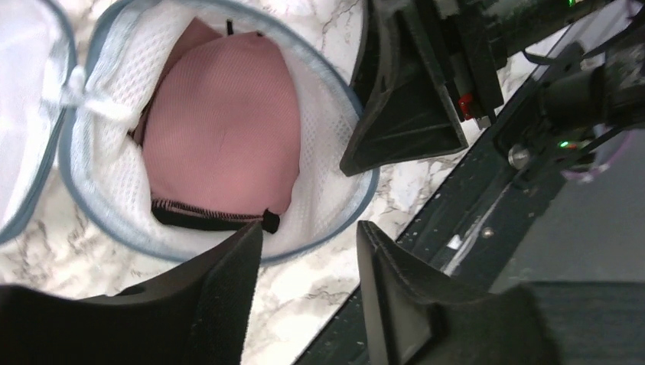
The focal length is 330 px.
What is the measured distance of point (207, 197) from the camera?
0.236 metres

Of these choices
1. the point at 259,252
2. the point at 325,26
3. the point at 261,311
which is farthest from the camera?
the point at 325,26

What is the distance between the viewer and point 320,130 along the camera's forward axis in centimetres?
22.9

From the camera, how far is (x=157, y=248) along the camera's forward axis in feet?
0.581

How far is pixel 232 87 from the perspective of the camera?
23.1cm

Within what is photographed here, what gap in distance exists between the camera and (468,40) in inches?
5.61

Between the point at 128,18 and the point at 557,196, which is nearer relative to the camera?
the point at 128,18

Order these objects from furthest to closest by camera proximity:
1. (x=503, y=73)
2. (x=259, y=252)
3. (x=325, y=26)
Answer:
1. (x=503, y=73)
2. (x=325, y=26)
3. (x=259, y=252)

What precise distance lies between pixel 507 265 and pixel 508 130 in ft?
0.509

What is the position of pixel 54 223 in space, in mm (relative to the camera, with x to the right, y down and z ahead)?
(-194, 30, 239)

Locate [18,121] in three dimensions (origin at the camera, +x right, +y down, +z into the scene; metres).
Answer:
(-0.216, -0.044, 0.236)

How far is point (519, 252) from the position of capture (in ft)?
1.247

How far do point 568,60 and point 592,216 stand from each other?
20.4 centimetres

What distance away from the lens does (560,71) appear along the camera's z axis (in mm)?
408

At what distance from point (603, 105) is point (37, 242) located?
0.508 metres

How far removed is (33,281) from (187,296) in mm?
246

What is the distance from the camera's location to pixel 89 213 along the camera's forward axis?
160 millimetres

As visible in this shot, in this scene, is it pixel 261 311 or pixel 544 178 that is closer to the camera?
pixel 261 311

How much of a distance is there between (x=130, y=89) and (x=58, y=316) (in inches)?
6.15

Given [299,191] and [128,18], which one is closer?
[128,18]

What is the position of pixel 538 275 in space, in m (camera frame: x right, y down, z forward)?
(0.257, 0.111, 0.389)

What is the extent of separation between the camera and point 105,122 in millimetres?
164
